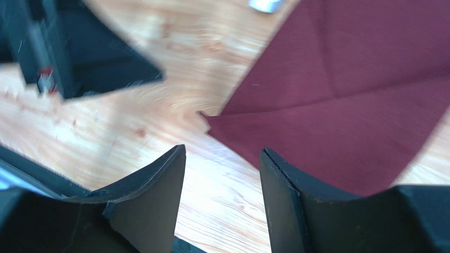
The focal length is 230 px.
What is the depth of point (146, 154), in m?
0.34
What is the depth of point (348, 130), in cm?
27.5
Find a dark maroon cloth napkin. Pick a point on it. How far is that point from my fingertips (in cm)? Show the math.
Where the fingertips would meet: pixel (221, 151), depth ≈ 14.9 cm
Dark maroon cloth napkin: pixel (339, 101), depth ≈ 28.1 cm
Ahead = object depth - fingertip depth = 28.1 - 14.9 = 13.2 cm
Right of the fingertips ≈ 14.7 cm
Down from the fingertips ≈ -4.7 cm
Straight-line distance = √(ahead² + right² + down²) = √(13.2² + 14.7² + (-4.7)²) = 20.3 cm
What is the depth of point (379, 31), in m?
0.28
